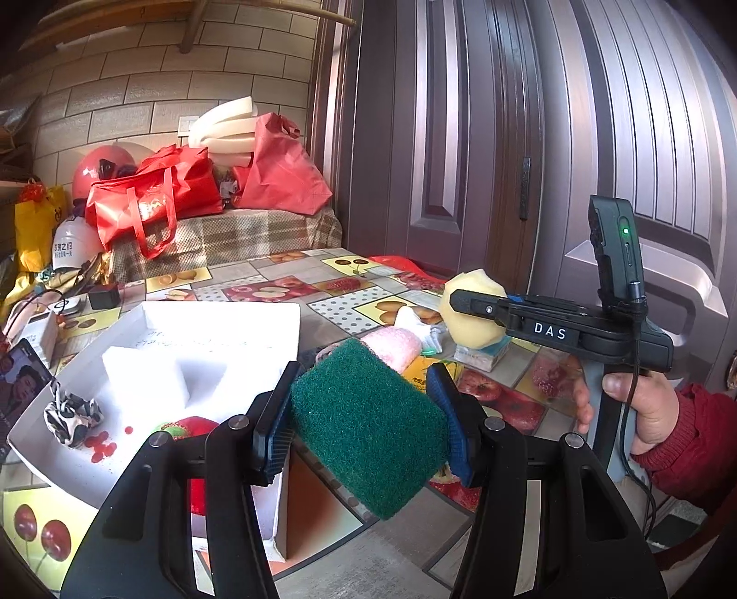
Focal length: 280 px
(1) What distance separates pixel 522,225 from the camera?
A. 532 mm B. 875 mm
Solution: A.
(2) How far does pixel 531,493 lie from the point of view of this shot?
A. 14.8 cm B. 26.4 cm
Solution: A.
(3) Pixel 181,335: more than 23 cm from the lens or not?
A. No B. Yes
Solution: B.
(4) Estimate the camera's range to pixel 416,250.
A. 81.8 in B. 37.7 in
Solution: B.
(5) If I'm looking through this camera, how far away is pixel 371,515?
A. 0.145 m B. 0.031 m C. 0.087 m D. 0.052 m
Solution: A.
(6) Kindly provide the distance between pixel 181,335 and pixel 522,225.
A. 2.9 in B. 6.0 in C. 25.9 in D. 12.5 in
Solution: C.
